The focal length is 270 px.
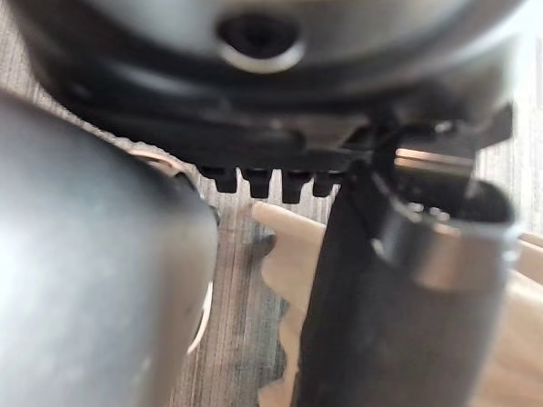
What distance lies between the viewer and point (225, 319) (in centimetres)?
57.9

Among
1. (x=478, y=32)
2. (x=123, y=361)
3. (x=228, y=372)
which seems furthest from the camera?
(x=228, y=372)

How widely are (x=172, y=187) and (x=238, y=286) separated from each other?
1.745ft

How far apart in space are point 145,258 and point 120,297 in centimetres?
1.0

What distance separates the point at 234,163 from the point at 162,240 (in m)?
0.029

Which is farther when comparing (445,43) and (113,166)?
(113,166)

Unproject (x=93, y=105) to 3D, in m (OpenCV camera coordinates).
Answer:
(-0.034, -0.019, 0.055)

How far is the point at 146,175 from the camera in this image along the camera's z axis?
7.5 centimetres

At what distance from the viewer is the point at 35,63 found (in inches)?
2.07

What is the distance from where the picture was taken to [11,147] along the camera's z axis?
0.055 m

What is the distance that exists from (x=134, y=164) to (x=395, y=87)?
0.205 ft

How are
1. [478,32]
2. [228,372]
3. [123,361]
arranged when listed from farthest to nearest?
[228,372] → [123,361] → [478,32]

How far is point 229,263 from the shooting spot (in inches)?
22.93

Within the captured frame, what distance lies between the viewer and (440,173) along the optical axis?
0.162ft

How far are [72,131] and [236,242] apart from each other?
21.06 inches

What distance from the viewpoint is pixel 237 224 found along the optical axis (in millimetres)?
583

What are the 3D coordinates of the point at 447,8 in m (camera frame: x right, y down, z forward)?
(0.025, -0.027, 0.039)

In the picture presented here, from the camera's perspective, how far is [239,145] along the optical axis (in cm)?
6.2

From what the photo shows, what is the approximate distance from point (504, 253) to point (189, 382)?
676 millimetres

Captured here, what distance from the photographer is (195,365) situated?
1.857ft

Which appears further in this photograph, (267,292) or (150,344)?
(267,292)

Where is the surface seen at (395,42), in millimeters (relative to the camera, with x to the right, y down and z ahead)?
(19, -25, 42)
